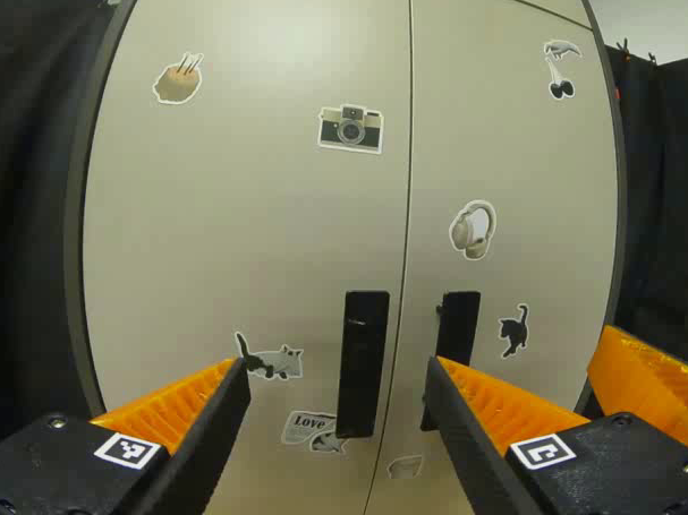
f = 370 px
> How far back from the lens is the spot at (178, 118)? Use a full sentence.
The picture puts the spot at (178, 118) at a depth of 9.1 inches.
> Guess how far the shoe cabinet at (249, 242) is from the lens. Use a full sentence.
The shoe cabinet at (249, 242) is at a depth of 10.0 inches.
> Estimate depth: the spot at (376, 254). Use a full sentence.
The spot at (376, 254) lies at roughly 10.6 inches from the camera.
